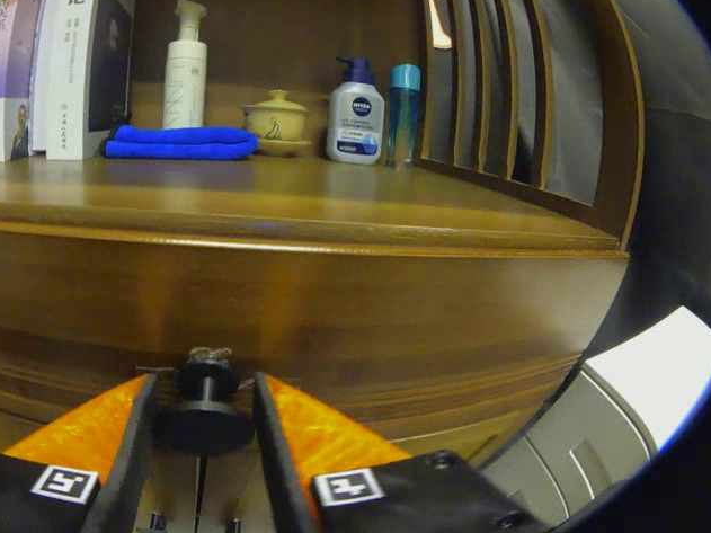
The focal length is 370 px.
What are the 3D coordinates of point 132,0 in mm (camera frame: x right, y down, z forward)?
(-237, -387, 281)

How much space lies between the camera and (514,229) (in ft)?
0.64

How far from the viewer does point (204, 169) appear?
0.23 metres

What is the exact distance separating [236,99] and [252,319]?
0.39 meters

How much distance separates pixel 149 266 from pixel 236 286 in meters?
0.03

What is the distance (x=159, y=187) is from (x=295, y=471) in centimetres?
15.9

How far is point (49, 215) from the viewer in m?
0.10

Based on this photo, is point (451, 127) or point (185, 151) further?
point (451, 127)

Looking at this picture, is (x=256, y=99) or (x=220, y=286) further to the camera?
(x=256, y=99)

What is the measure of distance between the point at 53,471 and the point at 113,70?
41.0 cm

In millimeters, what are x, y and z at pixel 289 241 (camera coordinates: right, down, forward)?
(-25, -11, 139)

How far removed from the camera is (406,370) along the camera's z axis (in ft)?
0.60

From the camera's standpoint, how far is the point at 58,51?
178 mm

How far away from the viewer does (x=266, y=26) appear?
0.38m

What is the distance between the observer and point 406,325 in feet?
0.55

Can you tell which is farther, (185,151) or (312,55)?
(312,55)

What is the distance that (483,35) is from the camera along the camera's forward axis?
32.2cm

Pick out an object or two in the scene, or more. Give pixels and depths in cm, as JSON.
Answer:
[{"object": "wooden countertop", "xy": [210, 202], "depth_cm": 14.9}, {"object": "dark round drawer knob", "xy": [205, 410], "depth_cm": 11.2}, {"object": "white pump bottle", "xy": [355, 115], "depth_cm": 37.1}]
